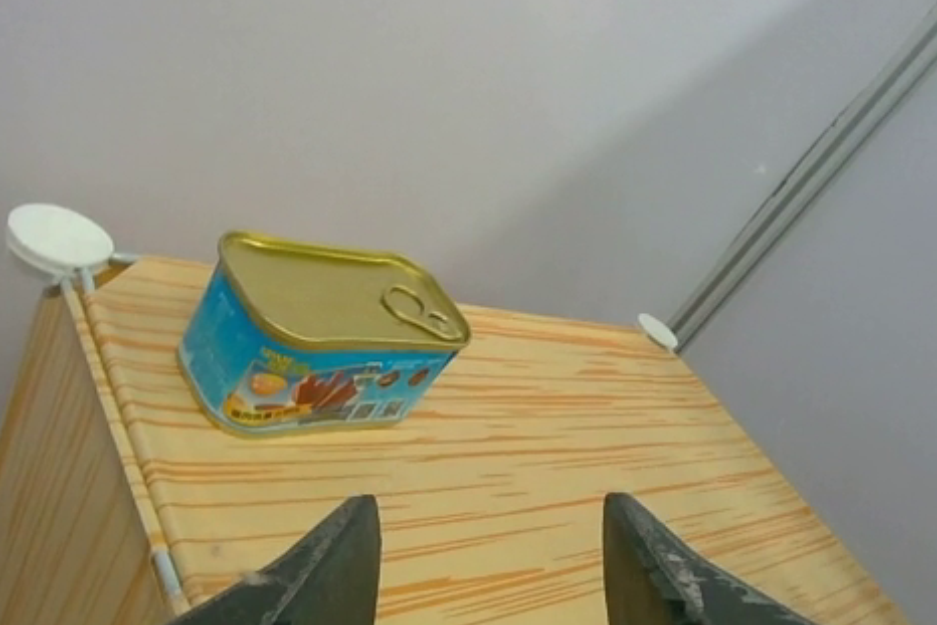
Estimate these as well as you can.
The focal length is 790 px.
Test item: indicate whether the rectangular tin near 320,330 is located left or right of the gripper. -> Left, I think.
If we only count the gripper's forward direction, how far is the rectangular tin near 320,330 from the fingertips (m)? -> Estimated 0.103 m.
